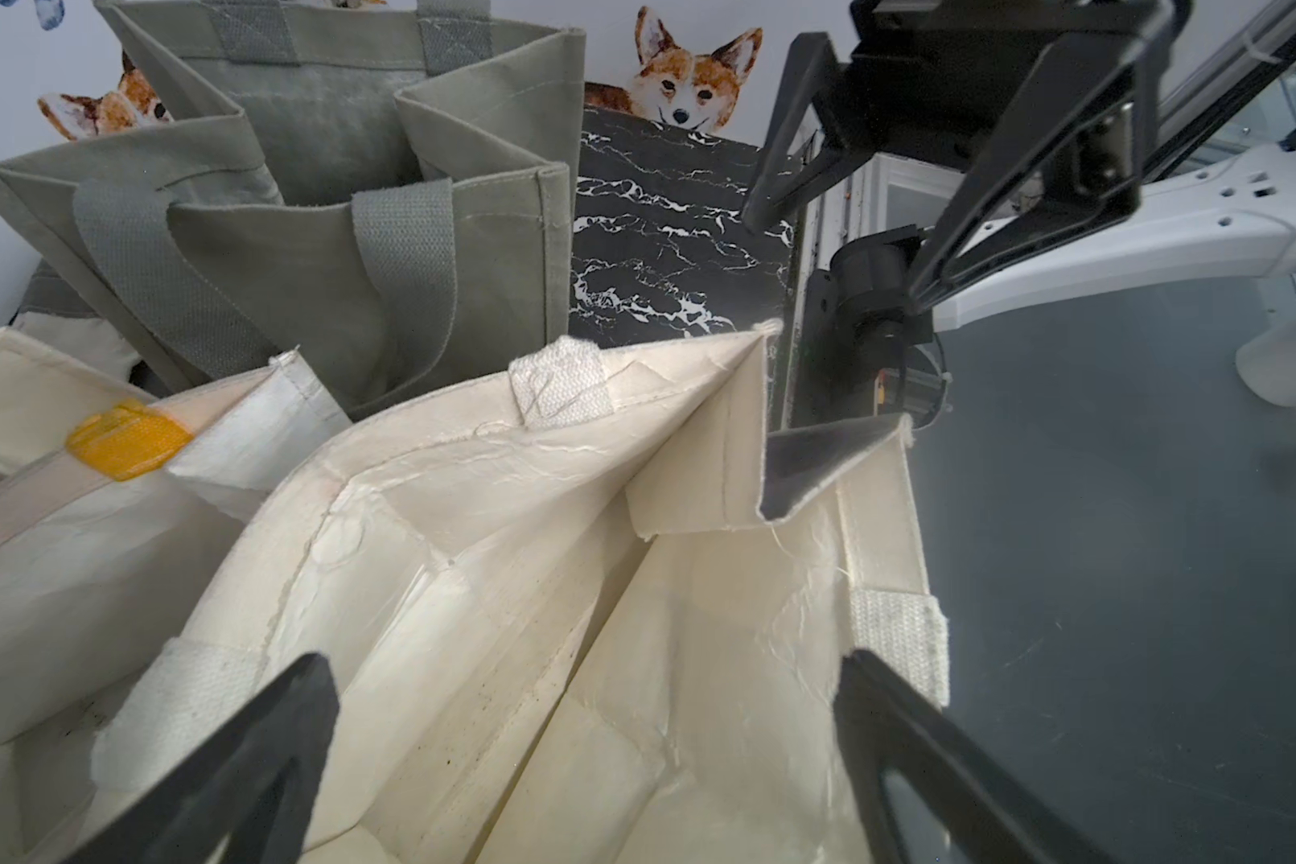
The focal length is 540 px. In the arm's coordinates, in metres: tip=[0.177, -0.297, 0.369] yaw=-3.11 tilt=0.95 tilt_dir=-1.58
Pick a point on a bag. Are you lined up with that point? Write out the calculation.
Bag: pixel (442, 556)
Spot straight below the gripper: (569, 678)
Gap right in the picture: about -0.076 m
Gap up in the picture: about 0.060 m
Picture right, in the arm's axes = (cos(yaw), sin(yaw)) = (cos(-3.11), sin(-3.11)) = (-1.000, -0.032)
Picture up, in the arm's axes = (-sin(yaw), cos(yaw)) = (0.032, -1.000)
Move = gap right * picture right + gap up * picture up = -0.076 * (-1.000, -0.032) + 0.060 * (0.032, -1.000) = (0.078, -0.058) m
Goal = tip + move = (0.177, -0.297) + (0.078, -0.058) = (0.255, -0.355) m
Length of the move = sqrt(0.078^2 + (-0.058)^2) = 0.097 m
Lined up (within 0.02 m)? 0.097 >= 0.02, so no
